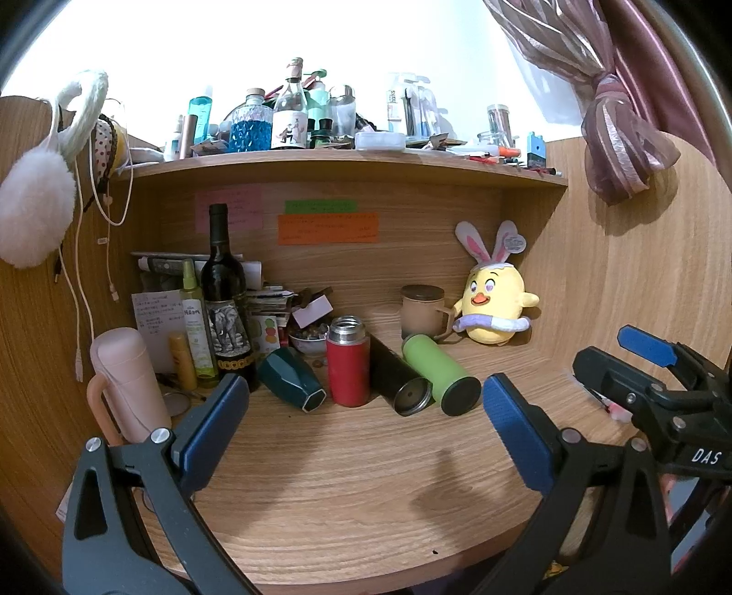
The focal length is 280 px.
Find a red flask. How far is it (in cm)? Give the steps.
Position in the image: (348, 362)
Opposite edges: (327, 361), (369, 361)
Size in the image = 369 - 327 = 42 px
Physical size: about 5.9 cm
Distance from the camera = focal length * physical size / size in the image = 280 * 5.9 / 42 = 39.3 cm
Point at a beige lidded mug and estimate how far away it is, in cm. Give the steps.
Position in the image: (422, 311)
Opposite edges: (400, 312), (448, 310)
Size in the image = sqrt((448 - 400)^2 + (312 - 310)^2) = 48 px
Physical size: about 10.1 cm
Distance from the camera = focal length * physical size / size in the image = 280 * 10.1 / 48 = 58.9 cm
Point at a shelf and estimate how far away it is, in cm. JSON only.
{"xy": [348, 163], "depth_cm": 34.6}
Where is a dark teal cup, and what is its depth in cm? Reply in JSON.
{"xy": [292, 379], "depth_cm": 37.4}
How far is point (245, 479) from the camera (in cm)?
24.7
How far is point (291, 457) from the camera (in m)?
0.292
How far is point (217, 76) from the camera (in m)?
0.407
